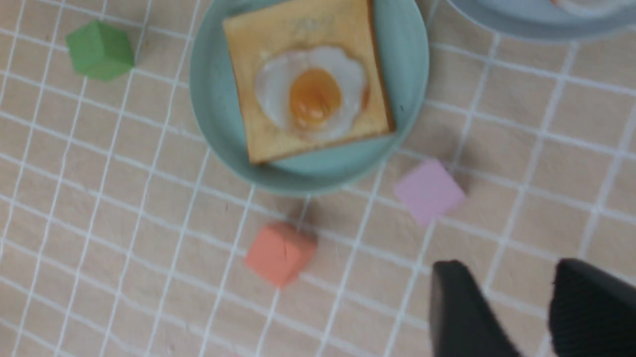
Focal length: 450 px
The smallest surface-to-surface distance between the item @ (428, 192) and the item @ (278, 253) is 8 cm.
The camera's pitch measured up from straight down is 19 deg.
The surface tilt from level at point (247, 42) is 1 deg.
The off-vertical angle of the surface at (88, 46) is 89 deg.
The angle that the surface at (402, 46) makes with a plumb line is 74 deg.
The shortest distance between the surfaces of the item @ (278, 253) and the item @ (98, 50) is 19 cm.
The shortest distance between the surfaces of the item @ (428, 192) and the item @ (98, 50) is 25 cm.
